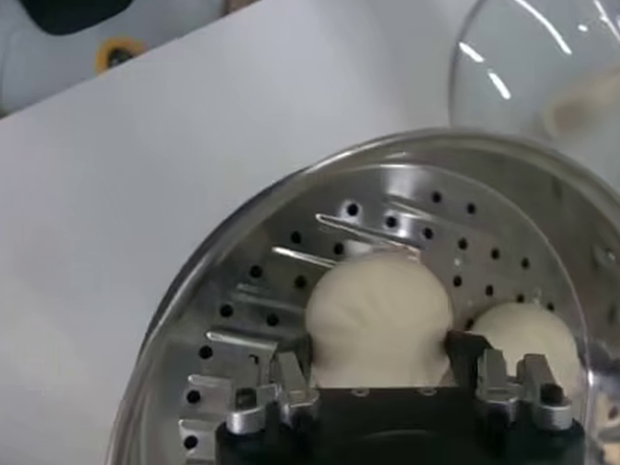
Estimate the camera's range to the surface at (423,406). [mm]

155 mm

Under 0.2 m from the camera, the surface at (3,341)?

No

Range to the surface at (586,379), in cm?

28.8 cm

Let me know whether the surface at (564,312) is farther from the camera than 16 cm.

Yes

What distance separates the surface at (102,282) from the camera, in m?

0.373 m

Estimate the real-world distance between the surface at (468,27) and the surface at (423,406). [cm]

41.1 cm

